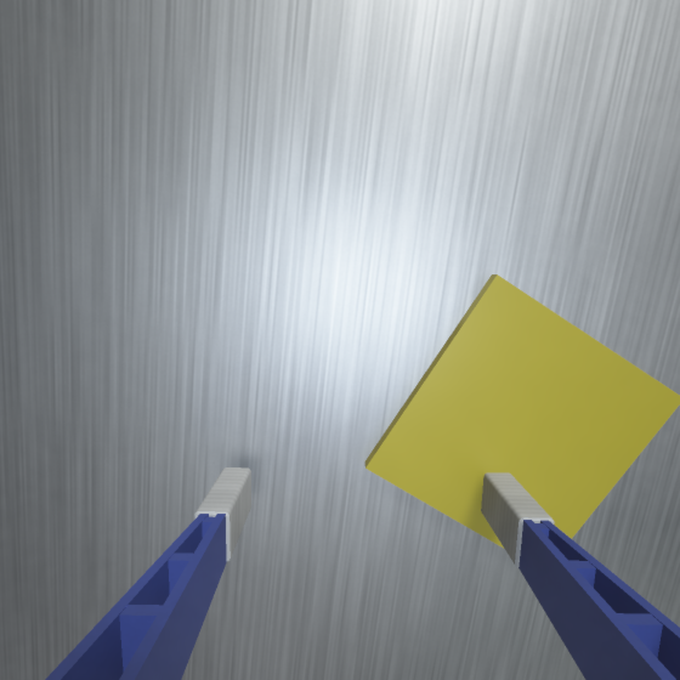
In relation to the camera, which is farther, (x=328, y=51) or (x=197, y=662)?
(x=197, y=662)

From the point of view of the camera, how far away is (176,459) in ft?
0.392

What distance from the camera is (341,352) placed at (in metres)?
0.114

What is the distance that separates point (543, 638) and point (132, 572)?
14.5 centimetres

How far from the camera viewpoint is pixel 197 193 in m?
0.106

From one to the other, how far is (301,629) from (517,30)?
19.7 centimetres

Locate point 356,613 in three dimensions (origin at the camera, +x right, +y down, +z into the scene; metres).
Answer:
(0.006, 0.096, 0.129)

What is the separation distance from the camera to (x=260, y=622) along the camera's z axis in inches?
5.11

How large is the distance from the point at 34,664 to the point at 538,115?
244mm

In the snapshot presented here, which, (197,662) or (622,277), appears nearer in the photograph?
(622,277)

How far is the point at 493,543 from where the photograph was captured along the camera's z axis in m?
0.125

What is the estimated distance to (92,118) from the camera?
0.103 metres

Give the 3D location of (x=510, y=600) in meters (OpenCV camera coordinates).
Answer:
(0.059, 0.091, 0.129)

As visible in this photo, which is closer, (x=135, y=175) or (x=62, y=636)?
(x=135, y=175)

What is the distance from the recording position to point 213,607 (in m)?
0.129

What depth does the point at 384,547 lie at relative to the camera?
0.410ft
